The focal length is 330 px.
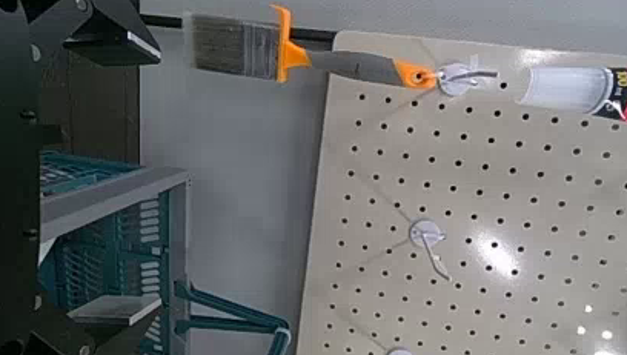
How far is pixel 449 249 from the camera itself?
1.255 ft

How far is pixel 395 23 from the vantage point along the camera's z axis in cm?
35.9

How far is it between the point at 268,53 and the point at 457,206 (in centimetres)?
25.9

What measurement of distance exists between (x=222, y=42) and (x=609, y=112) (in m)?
0.32

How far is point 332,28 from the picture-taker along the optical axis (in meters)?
0.37

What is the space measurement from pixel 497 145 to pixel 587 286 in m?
0.19

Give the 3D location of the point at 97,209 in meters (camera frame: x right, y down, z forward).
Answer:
(-0.133, 0.020, 0.206)

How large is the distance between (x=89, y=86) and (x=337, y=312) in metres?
0.40

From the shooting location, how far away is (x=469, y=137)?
14.08 inches

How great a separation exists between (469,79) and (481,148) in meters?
0.07

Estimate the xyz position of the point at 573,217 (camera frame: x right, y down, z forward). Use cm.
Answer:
(28.4, 4.4, 35.4)

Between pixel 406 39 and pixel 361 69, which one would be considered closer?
pixel 361 69

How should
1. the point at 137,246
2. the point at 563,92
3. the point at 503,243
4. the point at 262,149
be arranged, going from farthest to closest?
the point at 262,149 > the point at 503,243 > the point at 137,246 > the point at 563,92

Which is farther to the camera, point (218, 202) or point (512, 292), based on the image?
point (218, 202)

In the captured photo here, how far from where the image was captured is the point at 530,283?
1.226ft

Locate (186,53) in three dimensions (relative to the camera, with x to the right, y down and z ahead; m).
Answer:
(-0.119, -0.117, 0.316)

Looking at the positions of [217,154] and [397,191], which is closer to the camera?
[397,191]

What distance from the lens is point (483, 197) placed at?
14.40 inches

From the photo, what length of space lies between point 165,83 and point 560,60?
45.6 centimetres

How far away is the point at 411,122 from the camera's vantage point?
14.39 inches

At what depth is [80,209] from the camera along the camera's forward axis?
194mm

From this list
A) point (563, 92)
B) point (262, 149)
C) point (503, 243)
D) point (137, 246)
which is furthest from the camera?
point (262, 149)

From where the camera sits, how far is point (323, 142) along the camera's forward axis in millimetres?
387
